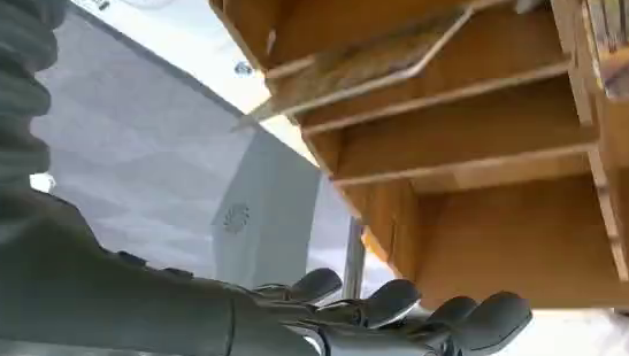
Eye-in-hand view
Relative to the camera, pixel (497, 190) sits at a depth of 0.24 meters.
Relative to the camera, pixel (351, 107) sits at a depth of 0.18 meters.
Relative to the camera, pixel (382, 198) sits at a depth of 0.24 meters.
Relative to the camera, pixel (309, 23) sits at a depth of 0.18 meters.
